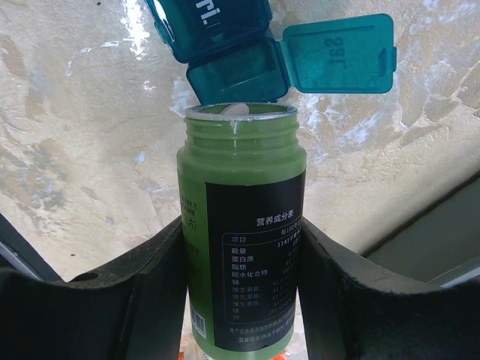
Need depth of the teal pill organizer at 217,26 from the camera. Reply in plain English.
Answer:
Along the camera's viewing axis, the teal pill organizer at 217,26 is 10.5 cm out.
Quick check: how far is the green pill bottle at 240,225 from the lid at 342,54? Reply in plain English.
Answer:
Between the green pill bottle at 240,225 and the lid at 342,54, the distance is 6.9 cm.
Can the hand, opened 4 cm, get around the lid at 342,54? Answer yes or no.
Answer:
yes
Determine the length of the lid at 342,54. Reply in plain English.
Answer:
The length of the lid at 342,54 is about 4.0 cm.
